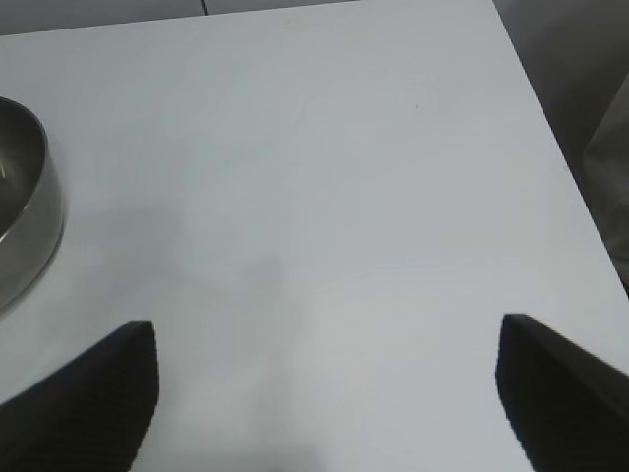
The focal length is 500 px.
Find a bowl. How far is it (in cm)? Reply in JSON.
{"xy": [31, 211], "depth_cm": 33.9}
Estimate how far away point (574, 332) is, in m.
0.336
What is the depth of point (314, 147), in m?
0.456
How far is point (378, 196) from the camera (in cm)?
41.7
